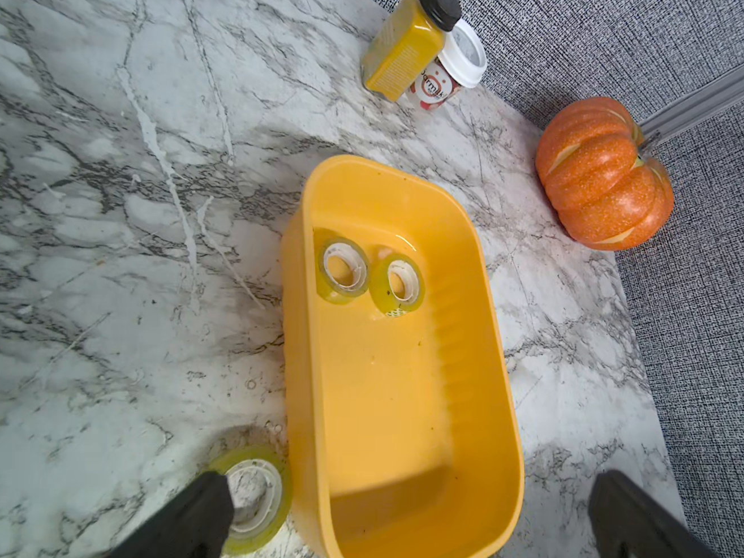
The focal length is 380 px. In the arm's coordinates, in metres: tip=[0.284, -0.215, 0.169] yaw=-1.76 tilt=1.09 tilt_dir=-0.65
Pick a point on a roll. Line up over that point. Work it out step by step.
Roll: pixel (398, 288)
Spot straight below the gripper: (213, 476)
Error right in the image ~ 0.118 m
Error up in the image ~ 0.132 m
Image right, in the arm's axes = (cos(yaw), sin(yaw)) = (cos(-1.76), sin(-1.76)) = (-0.188, -0.982)
Image up, in the arm's axes = (-sin(yaw), cos(yaw)) = (0.982, -0.188)
Move = error right * image right + error up * image up = 0.118 * (-0.188, -0.982) + 0.132 * (0.982, -0.188) = (0.107, -0.141) m
New position = tip + move = (0.284, -0.215) + (0.107, -0.141) = (0.391, -0.356) m
Distance to move = sqrt(0.107**2 + (-0.141)**2) = 0.177 m
Lined up before the move (within 0.02 m)? 0.177 >= 0.02, so no
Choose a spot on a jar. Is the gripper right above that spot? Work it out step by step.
Jar: pixel (457, 69)
Spot straight below the gripper: (213, 476)
Error right in the image ~ 0.138 m
Error up in the image ~ 0.336 m
Image right, in the arm's axes = (cos(yaw), sin(yaw)) = (cos(-1.76), sin(-1.76)) = (-0.188, -0.982)
Image up, in the arm's axes = (-sin(yaw), cos(yaw)) = (0.982, -0.188)
Move = error right * image right + error up * image up = 0.138 * (-0.188, -0.982) + 0.336 * (0.982, -0.188) = (0.304, -0.199) m
New position = tip + move = (0.284, -0.215) + (0.304, -0.199) = (0.588, -0.414) m
Distance to move = sqrt(0.304**2 + (-0.199)**2) = 0.363 m
Lined up (within 0.02 m)? 0.363 >= 0.02, so no
